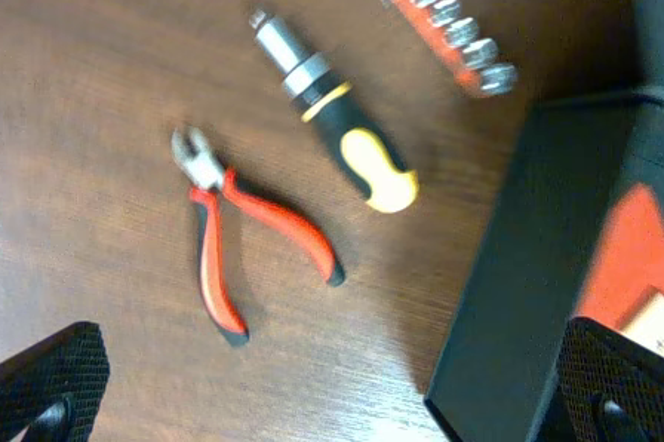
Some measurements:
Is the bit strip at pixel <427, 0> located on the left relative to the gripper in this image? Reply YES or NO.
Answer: NO
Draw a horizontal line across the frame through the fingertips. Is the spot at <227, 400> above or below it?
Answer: Below
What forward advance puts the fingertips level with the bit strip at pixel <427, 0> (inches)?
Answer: About 7.1 in
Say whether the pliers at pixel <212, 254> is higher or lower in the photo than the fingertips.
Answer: Higher
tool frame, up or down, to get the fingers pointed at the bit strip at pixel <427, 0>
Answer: Up
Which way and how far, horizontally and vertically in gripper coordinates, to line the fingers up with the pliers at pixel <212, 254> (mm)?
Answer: Left: 59 mm, then down: 64 mm
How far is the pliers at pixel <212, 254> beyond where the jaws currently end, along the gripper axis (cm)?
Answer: About 12.1 cm
